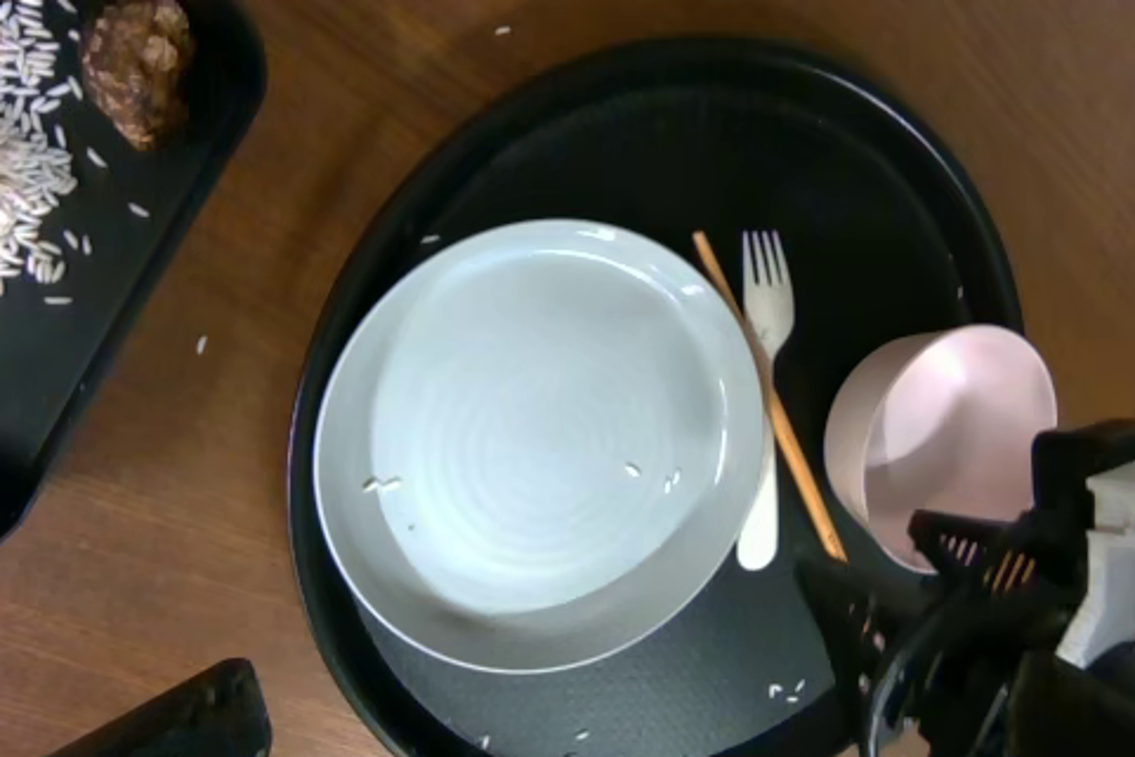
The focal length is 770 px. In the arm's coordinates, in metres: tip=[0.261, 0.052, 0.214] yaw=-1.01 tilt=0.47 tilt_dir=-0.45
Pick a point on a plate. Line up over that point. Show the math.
Plate: at (539, 428)
Spot straight below the gripper: (415, 397)
Offset right in the picture ≈ 0.050 m
Offset up in the picture ≈ -0.016 m
Picture right, in the arm's axes = (cos(yaw), sin(yaw)) = (cos(-1.01), sin(-1.01)) = (0.532, -0.847)
Picture up, in the arm's axes = (-sin(yaw), cos(yaw)) = (0.847, 0.532)
Move = offset right * picture right + offset up * picture up = 0.050 * (0.532, -0.847) + (-0.016) * (0.847, 0.532) = (0.013, -0.051) m
New position = tip + move = (0.261, 0.052) + (0.013, -0.051) = (0.274, 0.001) m
Length of the move = sqrt(0.013^2 + (-0.051)^2) = 0.053 m
Lined up already (within 0.02 m)? 0.053 >= 0.02, so no
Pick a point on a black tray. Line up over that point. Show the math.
Black tray: at (718, 137)
Spot straight below the gripper: (415, 397)
Offset right in the picture ≈ 0.130 m
Offset up in the picture ≈ 0.104 m
Picture right, in the arm's axes = (cos(yaw), sin(yaw)) = (cos(-1.01), sin(-1.01)) = (0.532, -0.847)
Picture up, in the arm's axes = (-sin(yaw), cos(yaw)) = (0.847, 0.532)
Move = offset right * picture right + offset up * picture up = 0.130 * (0.532, -0.847) + 0.104 * (0.847, 0.532) = (0.157, -0.055) m
New position = tip + move = (0.261, 0.052) + (0.157, -0.055) = (0.418, -0.003) m
Length of the move = sqrt(0.157^2 + (-0.055)^2) = 0.166 m
Lined up already (within 0.02 m)? 0.166 >= 0.02, so no
